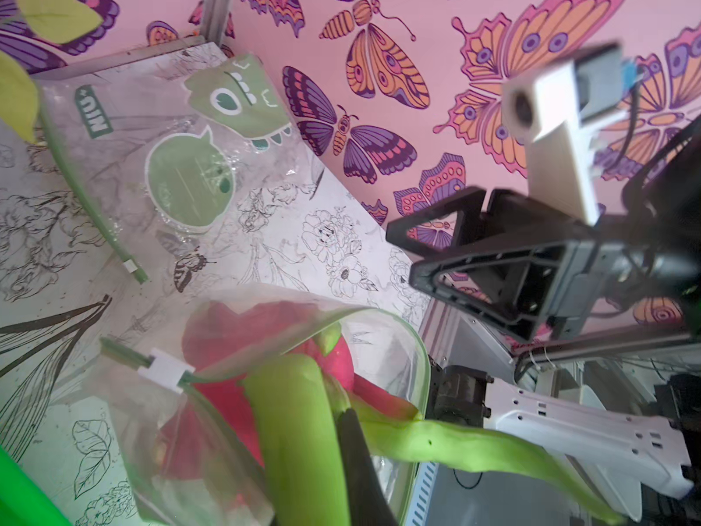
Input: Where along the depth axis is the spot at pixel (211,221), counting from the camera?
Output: approx. 39.9 centimeters
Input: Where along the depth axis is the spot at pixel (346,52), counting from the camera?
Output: approx. 53.5 centimeters
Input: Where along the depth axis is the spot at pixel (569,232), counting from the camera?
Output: approx. 16.3 centimeters
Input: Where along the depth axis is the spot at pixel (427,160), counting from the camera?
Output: approx. 58.7 centimeters
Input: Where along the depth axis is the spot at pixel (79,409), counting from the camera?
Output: approx. 30.3 centimeters
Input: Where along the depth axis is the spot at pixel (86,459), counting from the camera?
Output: approx. 29.4 centimeters
